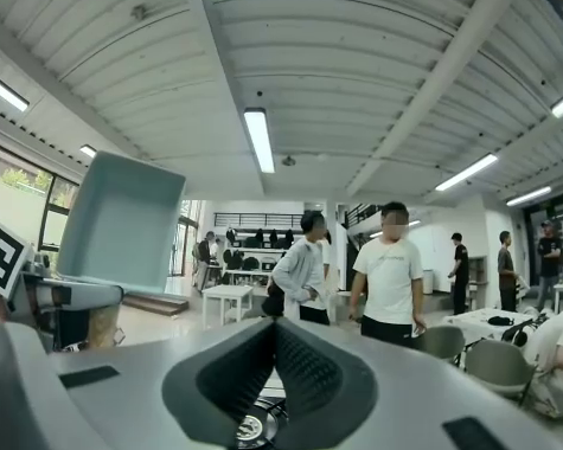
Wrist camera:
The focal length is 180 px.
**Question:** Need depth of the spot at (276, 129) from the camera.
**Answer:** 234.8 cm

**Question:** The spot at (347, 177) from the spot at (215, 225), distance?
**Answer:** 436.6 cm

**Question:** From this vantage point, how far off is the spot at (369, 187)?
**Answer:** 406.1 cm

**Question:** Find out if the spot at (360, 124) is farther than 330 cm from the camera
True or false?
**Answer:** False

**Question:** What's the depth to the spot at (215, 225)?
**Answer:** 578.8 cm

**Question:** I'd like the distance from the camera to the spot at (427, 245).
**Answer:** 504.2 cm

